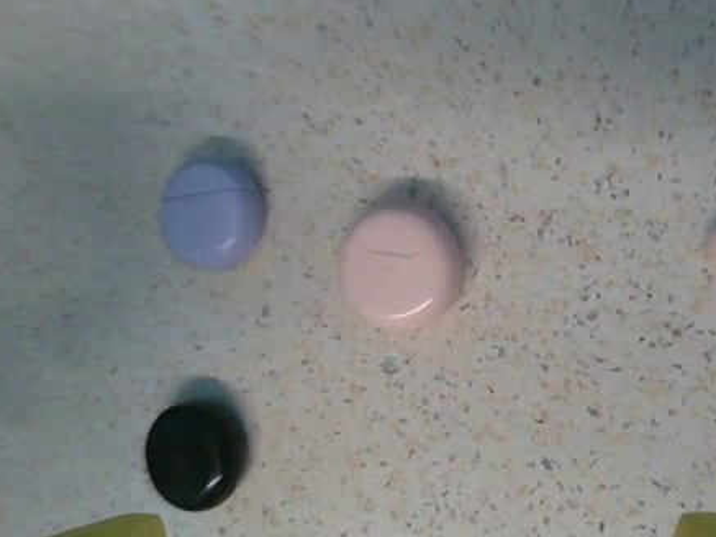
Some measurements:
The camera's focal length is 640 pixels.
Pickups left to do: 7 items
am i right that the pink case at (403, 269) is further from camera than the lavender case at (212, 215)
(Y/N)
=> N
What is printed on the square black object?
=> The black object is rounded, not square, and no print is visible.
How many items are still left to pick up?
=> There are 7 items left to pick up.
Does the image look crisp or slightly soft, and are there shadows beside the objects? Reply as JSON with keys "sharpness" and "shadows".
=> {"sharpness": "slightly soft", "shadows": true}
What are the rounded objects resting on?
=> The rounded objects are resting on a pale, speckled surface.
